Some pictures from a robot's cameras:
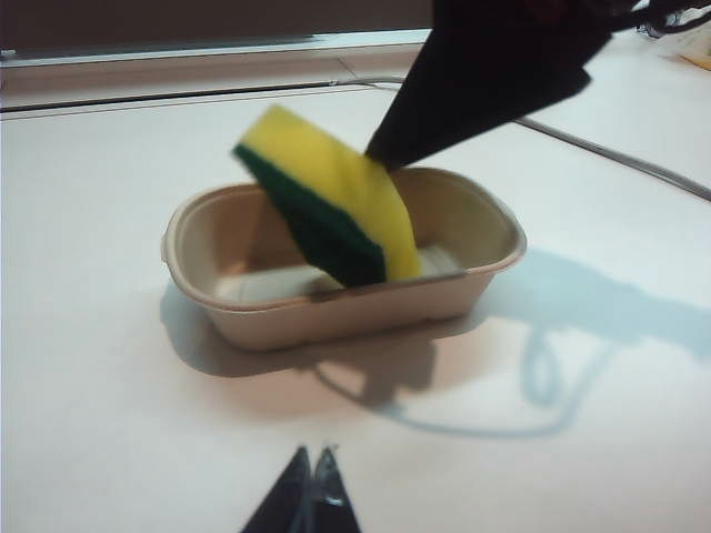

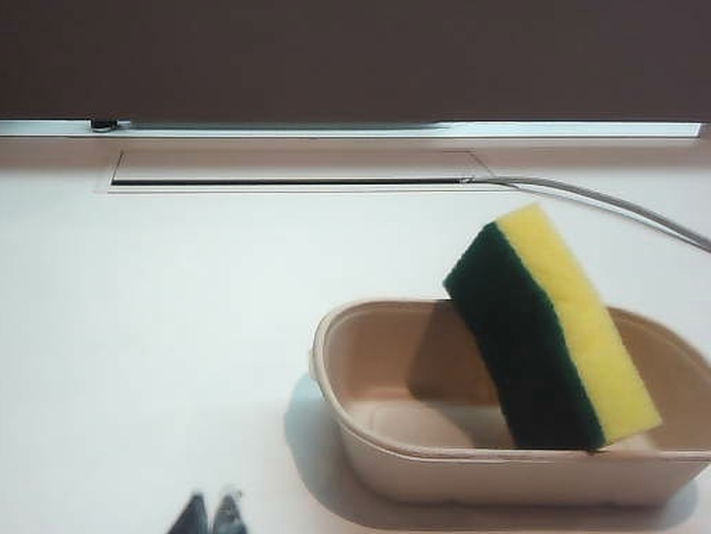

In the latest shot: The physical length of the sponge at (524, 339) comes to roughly 10.3 cm.
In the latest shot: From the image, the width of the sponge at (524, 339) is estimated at 6.3 cm.
